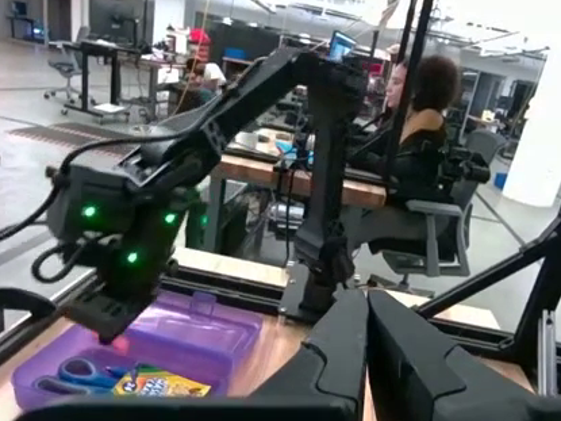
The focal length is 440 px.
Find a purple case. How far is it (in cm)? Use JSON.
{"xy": [189, 337], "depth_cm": 61.3}
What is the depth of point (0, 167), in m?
3.510
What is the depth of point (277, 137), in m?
2.205
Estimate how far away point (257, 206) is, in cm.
269.0
